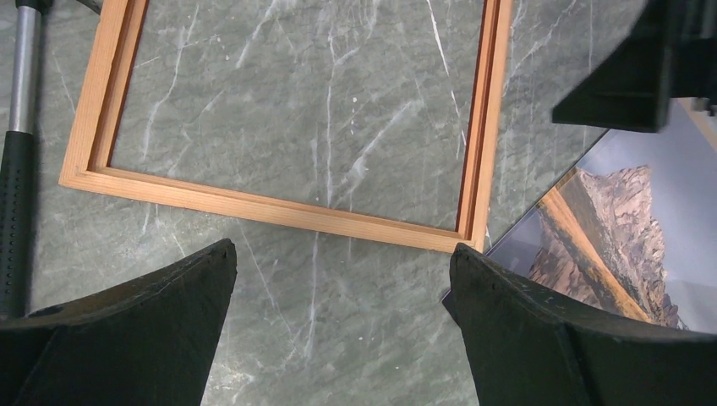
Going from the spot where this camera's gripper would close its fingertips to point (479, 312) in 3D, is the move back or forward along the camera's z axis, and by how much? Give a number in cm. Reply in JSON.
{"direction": "back", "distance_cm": 3.6}

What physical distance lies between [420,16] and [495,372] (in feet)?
1.119

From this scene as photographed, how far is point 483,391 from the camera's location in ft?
0.363

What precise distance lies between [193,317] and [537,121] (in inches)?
15.17

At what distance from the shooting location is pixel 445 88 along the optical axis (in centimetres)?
35.5

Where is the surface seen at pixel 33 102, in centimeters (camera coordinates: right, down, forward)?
(-23.0, -7.3, 25.6)

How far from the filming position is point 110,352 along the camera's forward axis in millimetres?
73

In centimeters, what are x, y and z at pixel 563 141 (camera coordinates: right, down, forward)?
(22.4, -6.9, 39.4)

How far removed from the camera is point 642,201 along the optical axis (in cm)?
41.0

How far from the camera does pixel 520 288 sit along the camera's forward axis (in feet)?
0.312

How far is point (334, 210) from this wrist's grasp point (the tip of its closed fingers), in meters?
0.166

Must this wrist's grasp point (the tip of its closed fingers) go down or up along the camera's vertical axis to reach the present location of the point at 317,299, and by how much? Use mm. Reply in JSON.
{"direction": "down", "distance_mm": 62}

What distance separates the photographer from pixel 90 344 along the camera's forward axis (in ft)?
0.222

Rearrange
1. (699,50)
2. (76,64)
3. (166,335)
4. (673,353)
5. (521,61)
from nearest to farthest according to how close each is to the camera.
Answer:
(673,353), (166,335), (699,50), (76,64), (521,61)

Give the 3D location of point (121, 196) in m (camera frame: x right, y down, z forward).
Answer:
(-0.174, -0.006, 0.266)

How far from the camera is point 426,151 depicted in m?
0.345

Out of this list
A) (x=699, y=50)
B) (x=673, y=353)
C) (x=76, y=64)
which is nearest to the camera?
(x=673, y=353)

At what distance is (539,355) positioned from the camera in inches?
3.03

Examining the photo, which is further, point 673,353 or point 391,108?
point 391,108

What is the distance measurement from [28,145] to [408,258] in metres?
0.300

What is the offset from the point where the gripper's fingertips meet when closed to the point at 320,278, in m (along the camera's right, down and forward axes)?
(-0.025, 0.044, 0.160)

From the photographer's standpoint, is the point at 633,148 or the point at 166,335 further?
the point at 633,148

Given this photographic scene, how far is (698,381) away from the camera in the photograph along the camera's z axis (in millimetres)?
45

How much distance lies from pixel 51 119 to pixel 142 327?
0.261 m

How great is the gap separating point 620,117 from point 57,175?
0.403 m

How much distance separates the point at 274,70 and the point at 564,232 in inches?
12.89

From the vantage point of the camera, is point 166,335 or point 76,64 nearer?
point 166,335
